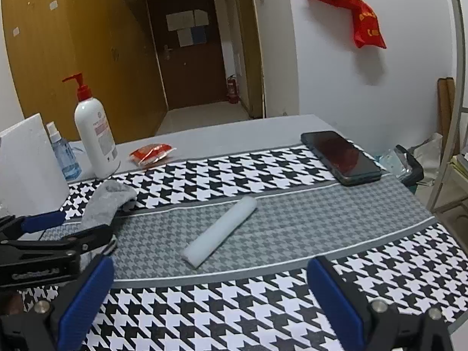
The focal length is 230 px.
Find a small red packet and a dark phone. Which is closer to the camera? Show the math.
Small red packet: at (153, 152), depth: about 39.8 cm
Dark phone: at (347, 163), depth: about 29.9 cm
Compare the depths: 29.9 < 39.8
Answer: dark phone
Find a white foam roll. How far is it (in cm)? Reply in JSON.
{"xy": [195, 254], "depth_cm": 21.6}
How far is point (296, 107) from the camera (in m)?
1.26
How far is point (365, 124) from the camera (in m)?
1.25
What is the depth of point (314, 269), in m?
0.10
